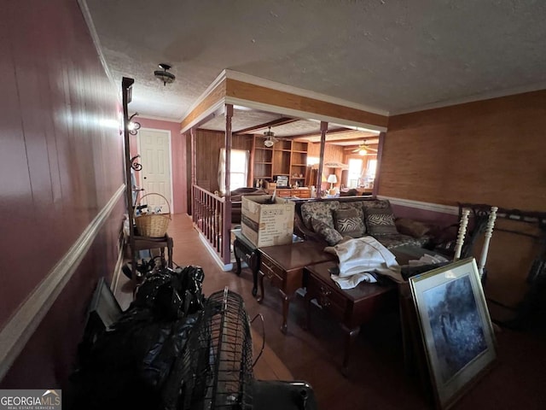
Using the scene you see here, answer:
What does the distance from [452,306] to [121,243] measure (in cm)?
370

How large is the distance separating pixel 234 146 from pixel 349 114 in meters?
3.84

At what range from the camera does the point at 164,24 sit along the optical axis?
1655 mm

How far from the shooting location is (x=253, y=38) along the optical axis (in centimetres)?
180

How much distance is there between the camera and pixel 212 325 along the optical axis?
73cm

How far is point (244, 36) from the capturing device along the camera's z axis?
1764 mm

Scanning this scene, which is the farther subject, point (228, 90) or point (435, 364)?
point (228, 90)

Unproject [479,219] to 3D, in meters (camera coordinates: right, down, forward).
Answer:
(2.30, 0.17, 2.44)

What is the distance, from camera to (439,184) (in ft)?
10.5

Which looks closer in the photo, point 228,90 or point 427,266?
point 427,266

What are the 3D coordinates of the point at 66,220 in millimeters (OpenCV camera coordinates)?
(-924, 71, 978)

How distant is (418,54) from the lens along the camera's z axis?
191 centimetres

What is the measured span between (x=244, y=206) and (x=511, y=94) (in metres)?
3.36

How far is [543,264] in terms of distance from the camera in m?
2.13

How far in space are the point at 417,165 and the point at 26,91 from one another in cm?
413

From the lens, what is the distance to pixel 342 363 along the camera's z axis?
159cm

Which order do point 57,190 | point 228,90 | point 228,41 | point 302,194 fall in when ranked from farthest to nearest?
1. point 302,194
2. point 228,90
3. point 228,41
4. point 57,190

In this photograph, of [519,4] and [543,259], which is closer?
[519,4]

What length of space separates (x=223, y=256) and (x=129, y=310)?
172 centimetres

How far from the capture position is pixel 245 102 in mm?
2621

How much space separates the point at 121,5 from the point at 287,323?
2.73 metres

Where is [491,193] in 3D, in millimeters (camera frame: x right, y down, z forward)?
(2734, -144, 2734)

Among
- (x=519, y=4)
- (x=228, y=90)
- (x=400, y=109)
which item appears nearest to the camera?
(x=519, y=4)
